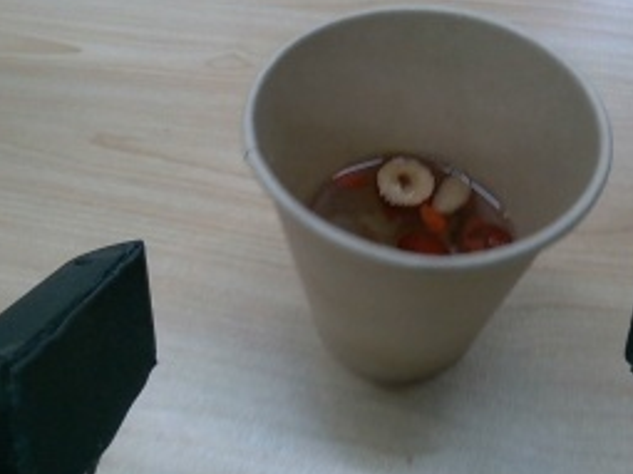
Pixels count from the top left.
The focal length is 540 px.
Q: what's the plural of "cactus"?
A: Cacti or cactuses
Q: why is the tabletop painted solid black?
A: The tabletop isn't black, it has a pale wood-grain look.
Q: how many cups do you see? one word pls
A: One
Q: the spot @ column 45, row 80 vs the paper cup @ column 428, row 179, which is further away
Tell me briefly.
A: It's the spot @ column 45, row 80.
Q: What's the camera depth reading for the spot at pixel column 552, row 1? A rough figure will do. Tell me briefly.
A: Roughly 27 centimeters from the viewpoint.
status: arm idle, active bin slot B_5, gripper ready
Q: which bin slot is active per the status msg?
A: B_5
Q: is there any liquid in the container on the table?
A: Yes, there is.
